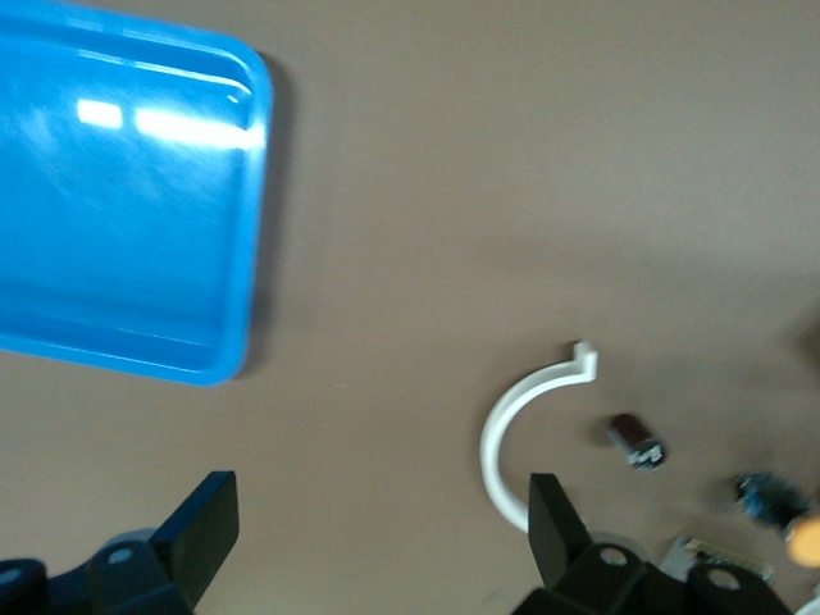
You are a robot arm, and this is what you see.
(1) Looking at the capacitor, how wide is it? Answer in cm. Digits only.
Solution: 2.7
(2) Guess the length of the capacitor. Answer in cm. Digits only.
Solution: 5.2
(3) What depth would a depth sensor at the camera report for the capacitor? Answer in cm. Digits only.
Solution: 38.9
